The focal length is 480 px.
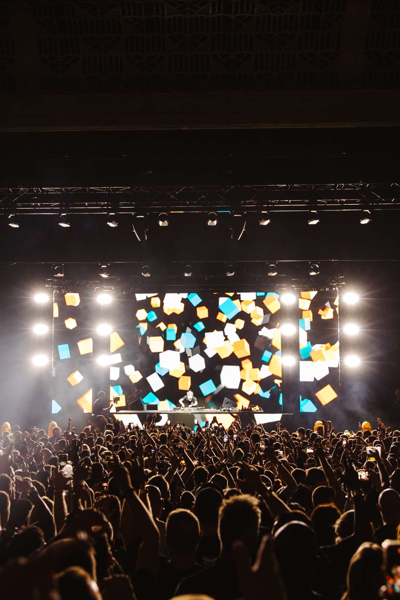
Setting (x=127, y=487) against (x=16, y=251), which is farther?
(x=16, y=251)

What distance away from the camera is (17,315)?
49.3ft

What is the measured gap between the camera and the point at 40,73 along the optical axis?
5.93 meters

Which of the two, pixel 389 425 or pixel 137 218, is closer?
pixel 137 218

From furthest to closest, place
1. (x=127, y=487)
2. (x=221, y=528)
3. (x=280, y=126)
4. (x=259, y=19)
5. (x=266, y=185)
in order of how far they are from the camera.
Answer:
(x=266, y=185)
(x=280, y=126)
(x=259, y=19)
(x=127, y=487)
(x=221, y=528)

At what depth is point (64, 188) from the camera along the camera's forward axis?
9.13m

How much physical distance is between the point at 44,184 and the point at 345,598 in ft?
26.9

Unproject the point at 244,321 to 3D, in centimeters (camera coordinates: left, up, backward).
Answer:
(-157, -76, -1708)

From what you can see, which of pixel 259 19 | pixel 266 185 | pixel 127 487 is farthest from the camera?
pixel 266 185

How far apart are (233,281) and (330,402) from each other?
534 cm

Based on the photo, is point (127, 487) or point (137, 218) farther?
point (137, 218)

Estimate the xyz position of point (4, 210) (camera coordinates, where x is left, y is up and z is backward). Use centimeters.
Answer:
(393, 180, -973)

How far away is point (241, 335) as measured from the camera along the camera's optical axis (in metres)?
17.0

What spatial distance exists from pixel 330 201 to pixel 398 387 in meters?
7.18

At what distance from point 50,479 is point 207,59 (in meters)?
4.94

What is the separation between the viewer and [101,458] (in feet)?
18.2

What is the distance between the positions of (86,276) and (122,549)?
12.9 metres

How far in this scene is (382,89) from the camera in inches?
236

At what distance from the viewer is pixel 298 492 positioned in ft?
11.1

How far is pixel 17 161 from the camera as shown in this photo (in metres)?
8.00

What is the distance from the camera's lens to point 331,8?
17.0 feet

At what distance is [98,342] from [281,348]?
631 cm

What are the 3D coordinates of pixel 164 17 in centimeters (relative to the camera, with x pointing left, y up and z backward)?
(39, 311, -533)
